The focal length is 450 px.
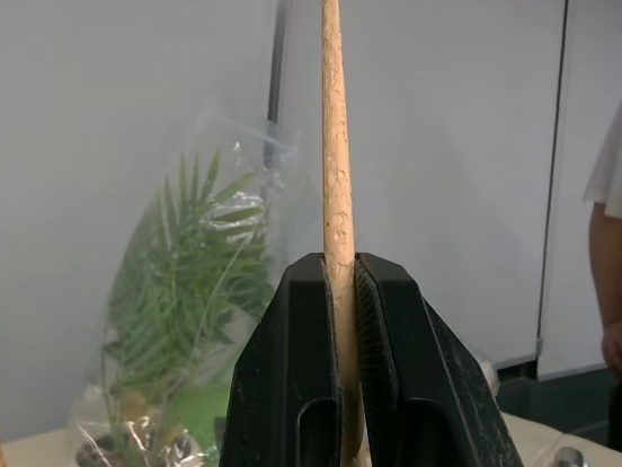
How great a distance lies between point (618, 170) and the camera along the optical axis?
0.858 m

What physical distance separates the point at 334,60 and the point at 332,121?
18mm

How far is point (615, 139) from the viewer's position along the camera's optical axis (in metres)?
0.866

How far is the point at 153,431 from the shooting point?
309 millimetres

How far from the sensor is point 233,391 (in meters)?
0.063

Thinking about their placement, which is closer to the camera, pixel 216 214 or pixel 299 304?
pixel 299 304

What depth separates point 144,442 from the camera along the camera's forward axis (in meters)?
0.302

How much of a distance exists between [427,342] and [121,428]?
0.294m

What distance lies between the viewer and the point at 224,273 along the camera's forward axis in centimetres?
32.6

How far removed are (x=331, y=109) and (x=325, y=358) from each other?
0.214ft

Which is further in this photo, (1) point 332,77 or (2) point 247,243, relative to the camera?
(2) point 247,243

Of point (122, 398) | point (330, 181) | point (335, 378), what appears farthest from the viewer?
point (122, 398)

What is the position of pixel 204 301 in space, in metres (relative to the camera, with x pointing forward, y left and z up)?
(0.315, 0.076, -0.049)

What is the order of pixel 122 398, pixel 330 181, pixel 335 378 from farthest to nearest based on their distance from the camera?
pixel 122 398 → pixel 330 181 → pixel 335 378

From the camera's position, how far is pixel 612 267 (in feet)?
2.847

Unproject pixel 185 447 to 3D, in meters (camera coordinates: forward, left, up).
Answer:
(0.322, 0.093, -0.158)

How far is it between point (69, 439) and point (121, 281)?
0.107m

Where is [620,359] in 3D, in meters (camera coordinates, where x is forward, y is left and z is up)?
(0.832, -0.576, -0.235)

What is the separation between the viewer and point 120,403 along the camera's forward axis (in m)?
0.294

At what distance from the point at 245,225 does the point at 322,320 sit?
10.36 inches

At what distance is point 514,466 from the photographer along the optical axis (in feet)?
0.189

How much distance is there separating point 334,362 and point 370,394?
1.3 cm

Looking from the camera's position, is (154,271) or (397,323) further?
(154,271)
